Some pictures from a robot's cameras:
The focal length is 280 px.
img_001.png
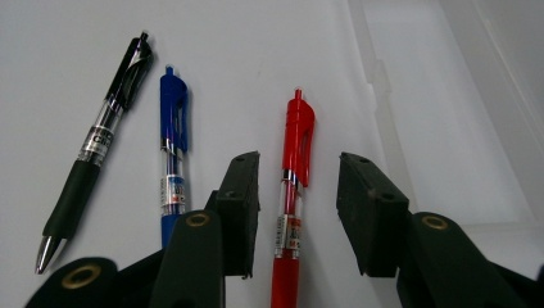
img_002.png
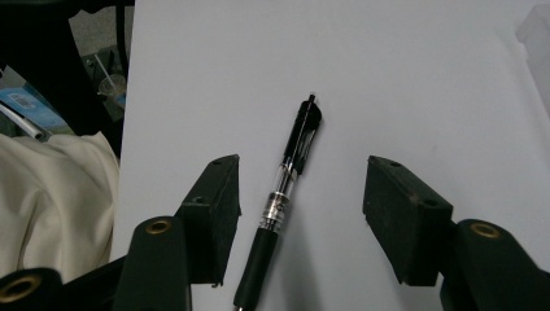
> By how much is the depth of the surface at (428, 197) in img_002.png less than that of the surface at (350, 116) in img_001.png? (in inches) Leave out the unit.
3.7
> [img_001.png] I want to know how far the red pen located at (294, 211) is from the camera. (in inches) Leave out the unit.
5.3
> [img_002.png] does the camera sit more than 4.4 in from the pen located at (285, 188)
yep
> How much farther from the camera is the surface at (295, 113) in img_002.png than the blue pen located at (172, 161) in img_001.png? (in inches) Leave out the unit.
1.9
